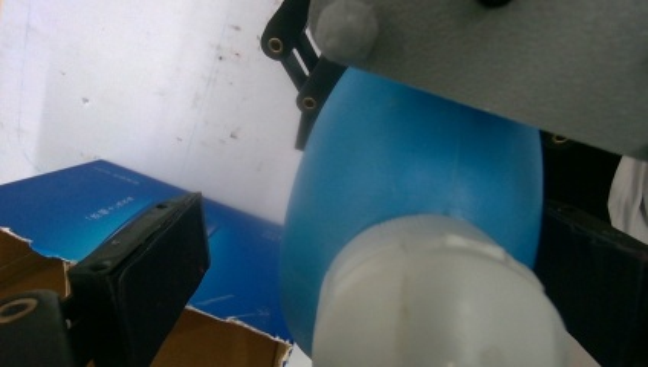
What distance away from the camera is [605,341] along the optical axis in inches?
2.61

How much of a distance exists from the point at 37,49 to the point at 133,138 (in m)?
0.122

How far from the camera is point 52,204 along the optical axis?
0.250 metres

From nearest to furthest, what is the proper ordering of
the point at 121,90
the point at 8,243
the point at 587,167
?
1. the point at 8,243
2. the point at 121,90
3. the point at 587,167

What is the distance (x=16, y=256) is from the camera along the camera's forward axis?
289 mm

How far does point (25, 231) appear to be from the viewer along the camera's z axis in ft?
0.697

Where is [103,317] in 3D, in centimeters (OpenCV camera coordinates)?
(-4.1, 2.5, 6.1)

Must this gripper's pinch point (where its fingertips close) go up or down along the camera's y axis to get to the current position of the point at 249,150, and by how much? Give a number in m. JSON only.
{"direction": "up", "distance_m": 0.042}

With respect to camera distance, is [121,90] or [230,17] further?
[121,90]

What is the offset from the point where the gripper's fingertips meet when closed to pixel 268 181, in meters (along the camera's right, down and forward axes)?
(-0.070, -0.010, 0.242)

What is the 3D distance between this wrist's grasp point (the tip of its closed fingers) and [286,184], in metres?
0.248

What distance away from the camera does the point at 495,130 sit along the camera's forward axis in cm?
6.4

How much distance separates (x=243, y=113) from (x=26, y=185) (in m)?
0.186

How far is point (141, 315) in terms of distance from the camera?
0.067 meters

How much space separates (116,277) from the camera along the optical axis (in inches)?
2.38

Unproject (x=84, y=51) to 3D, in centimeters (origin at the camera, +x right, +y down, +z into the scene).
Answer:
(-23.8, -13.1, 32.6)

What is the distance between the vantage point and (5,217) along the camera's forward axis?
0.713ft

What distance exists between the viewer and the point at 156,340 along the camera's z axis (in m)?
0.073

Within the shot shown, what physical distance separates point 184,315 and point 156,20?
11.22 inches

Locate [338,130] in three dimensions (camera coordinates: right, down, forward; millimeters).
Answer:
(3, -11, 70)

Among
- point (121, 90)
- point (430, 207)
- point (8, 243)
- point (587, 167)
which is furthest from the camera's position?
point (587, 167)

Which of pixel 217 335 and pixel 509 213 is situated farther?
pixel 217 335

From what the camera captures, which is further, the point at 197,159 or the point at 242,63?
the point at 197,159

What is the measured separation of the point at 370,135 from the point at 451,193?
19 mm

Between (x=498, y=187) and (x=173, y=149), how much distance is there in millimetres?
346

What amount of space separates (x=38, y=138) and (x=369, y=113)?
42.5 centimetres

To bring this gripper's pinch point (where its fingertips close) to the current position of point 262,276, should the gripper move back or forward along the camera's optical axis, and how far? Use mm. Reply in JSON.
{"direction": "forward", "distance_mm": 153}
